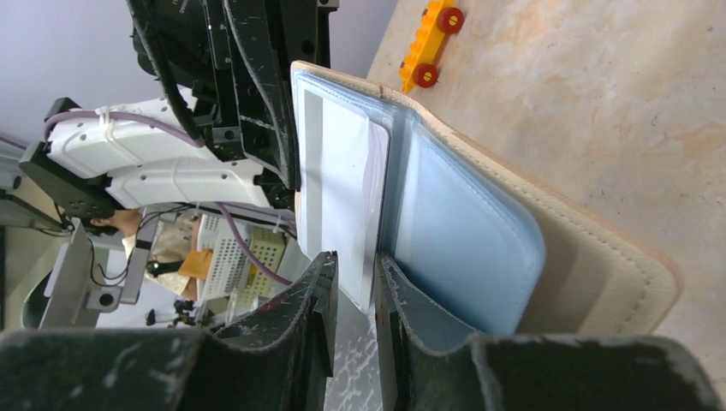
The left/right gap between the gripper fingers and the tan cover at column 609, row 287 measures 5.5 centimetres to the right.
For alignment with the small yellow toy car, the direction of travel is right.
Ignoring sideways offset, the small yellow toy car is ahead of the fingertips along the gripper's pointing direction by 34.6 centimetres.
